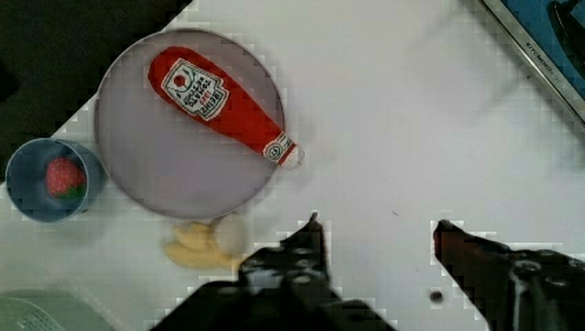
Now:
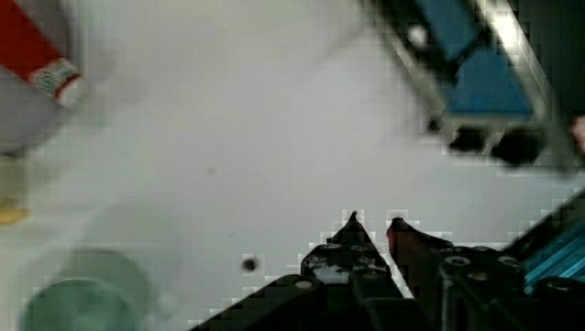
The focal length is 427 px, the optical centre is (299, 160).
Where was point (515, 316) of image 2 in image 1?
on the gripper
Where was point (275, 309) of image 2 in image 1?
on the gripper
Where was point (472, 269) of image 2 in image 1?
on the gripper
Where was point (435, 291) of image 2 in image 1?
on the gripper
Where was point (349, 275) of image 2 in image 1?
on the gripper
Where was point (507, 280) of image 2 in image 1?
on the gripper
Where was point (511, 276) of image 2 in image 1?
on the gripper
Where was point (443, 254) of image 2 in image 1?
on the gripper
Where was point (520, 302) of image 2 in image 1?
on the gripper
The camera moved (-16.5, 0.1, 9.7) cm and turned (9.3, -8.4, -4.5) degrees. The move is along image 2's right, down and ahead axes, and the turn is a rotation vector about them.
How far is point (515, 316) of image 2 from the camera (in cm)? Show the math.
Same point in image 1: it moves with the camera, so can't triangulate
Estimated depth ≈ 9.0 cm
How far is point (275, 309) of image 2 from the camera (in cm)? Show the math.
Same point in image 1: it moves with the camera, so can't triangulate
Estimated depth ≈ 9.5 cm
